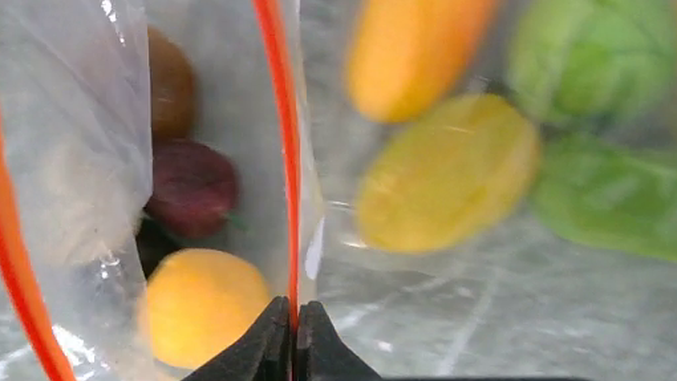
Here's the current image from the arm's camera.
the orange-yellow toy fruit at (207, 295) ahead of fingertips along the gripper's pointing direction ... 57 mm
the orange-yellow toy fruit at (207, 295) lateral offset from the gripper axis ... 49 mm left
sideways offset of the bag at (57, 16) from fingertips ... 175 mm left
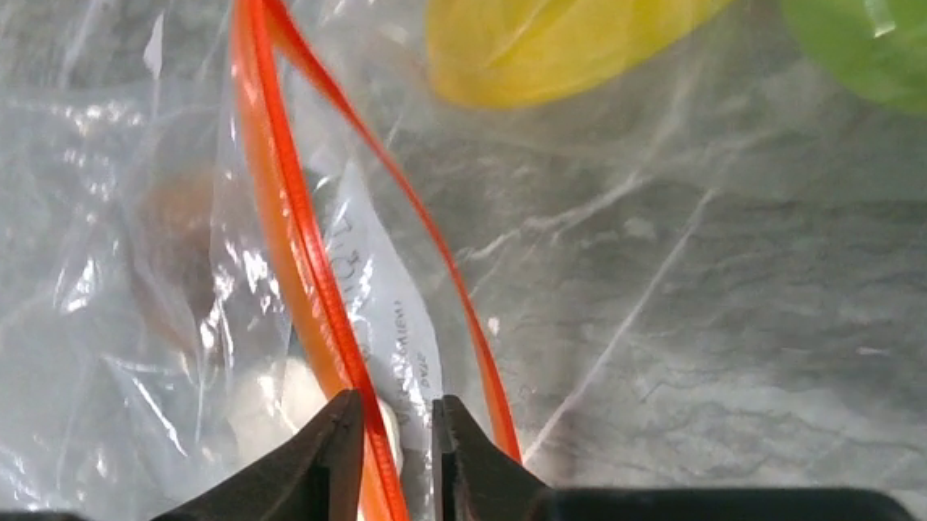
the red-orange zip strip at (309, 266) ahead of fingertips along the gripper's pointing direction ... 27 mm
the red-orange zip strip at (309, 266) lateral offset from the gripper axis ... 24 mm left
